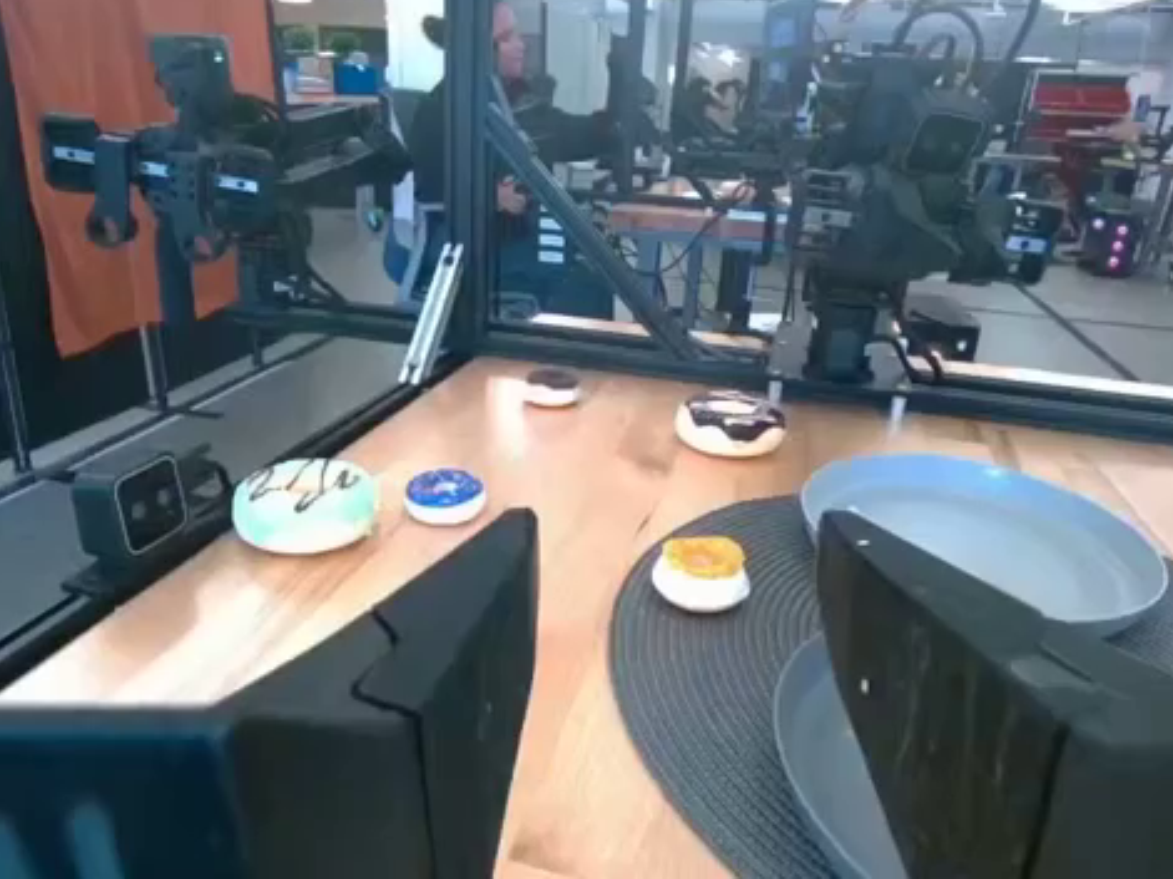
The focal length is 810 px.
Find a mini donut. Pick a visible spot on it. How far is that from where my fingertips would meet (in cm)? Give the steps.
Where the fingertips would meet: at (668, 569), depth ≈ 10.9 cm
Mini donut: at (728, 422), depth ≈ 63.0 cm
Ahead = object depth − fingertip depth = 63.0 − 10.9 = 52.1 cm
Right of the fingertips ≈ 9.7 cm
Down from the fingertips ≈ -2.6 cm
Total distance = √(ahead² + right² + down²) = √(52.1² + 9.7² + (-2.6)²) = 53.1 cm
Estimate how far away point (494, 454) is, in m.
0.586
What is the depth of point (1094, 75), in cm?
358.8
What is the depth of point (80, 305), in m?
2.130
